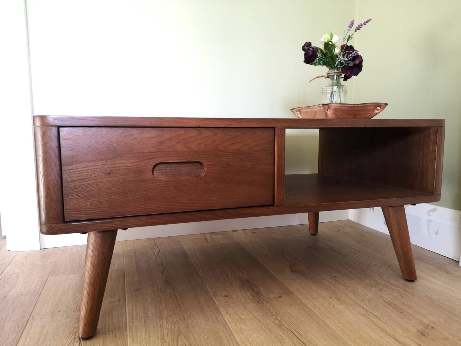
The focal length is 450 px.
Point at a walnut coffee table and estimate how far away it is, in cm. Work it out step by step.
Location: (222, 177)
Endpoints: (39, 187), (440, 163)
Size in pixels = sqrt((440 - 39)^2 + (187 - 163)^2) = 402 px
Actual size: about 91.3 cm
Depth = focal length * actual size / size in pixels = 450 * 91.3 / 402 = 102.2 cm
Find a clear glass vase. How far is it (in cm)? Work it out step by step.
Location: (334, 89)
Endpoints: (334, 70), (334, 102)
Size in pixels = 102 - 70 = 32 px
Actual size: about 9.4 cm
Depth = focal length * actual size / size in pixels = 450 * 9.4 / 32 = 132.2 cm
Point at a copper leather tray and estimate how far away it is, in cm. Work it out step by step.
Location: (340, 111)
Endpoints: (290, 110), (386, 105)
Size in pixels = sqrt((386 - 290)^2 + (110 - 105)^2) = 96 px
Actual size: about 25.1 cm
Depth = focal length * actual size / size in pixels = 450 * 25.1 / 96 = 117.7 cm
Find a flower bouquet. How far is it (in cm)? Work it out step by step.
Location: (336, 61)
Endpoints: (328, 102), (351, 20)
Size in pixels = sqrt((351 - 328)^2 + (102 - 20)^2) = 85 px
Actual size: about 24.5 cm
Depth = focal length * actual size / size in pixels = 450 * 24.5 / 85 = 129.7 cm
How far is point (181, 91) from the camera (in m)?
1.573
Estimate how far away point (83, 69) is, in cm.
146.9
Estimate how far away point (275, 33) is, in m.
1.675
